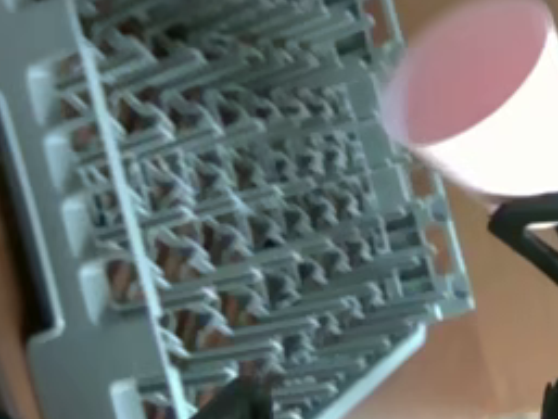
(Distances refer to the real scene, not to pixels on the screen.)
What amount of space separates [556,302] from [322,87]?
49.8cm

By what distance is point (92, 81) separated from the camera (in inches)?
16.43

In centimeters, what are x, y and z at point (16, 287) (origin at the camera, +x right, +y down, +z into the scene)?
(-15.6, 4.6, 47.0)

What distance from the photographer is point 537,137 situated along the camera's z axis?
0.258 metres

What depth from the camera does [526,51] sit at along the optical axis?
251 mm

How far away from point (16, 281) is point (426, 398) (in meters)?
0.574

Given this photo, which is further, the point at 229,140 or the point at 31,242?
the point at 229,140

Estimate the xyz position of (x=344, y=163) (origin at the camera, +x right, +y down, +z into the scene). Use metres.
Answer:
(0.075, -0.051, 0.794)

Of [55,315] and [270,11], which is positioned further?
[270,11]

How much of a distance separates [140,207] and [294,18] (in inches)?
12.44

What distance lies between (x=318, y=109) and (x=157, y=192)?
10.79 inches

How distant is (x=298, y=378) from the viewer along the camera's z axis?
64.6 centimetres

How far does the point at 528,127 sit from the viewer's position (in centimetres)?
25.4

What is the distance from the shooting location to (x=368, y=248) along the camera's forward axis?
0.784 meters

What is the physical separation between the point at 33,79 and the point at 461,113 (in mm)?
277

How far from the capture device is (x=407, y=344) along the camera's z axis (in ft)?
2.634

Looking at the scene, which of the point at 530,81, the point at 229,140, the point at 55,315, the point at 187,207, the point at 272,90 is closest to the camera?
the point at 530,81

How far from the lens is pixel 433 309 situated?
0.812 metres

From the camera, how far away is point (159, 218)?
1.810 feet

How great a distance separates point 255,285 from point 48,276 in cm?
21.8

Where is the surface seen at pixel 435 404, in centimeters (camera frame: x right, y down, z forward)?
(20.2, 25.0, 90.0)

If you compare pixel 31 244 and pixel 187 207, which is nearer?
pixel 31 244

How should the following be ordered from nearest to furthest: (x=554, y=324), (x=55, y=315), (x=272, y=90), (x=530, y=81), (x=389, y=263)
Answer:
(x=530, y=81) → (x=55, y=315) → (x=272, y=90) → (x=389, y=263) → (x=554, y=324)
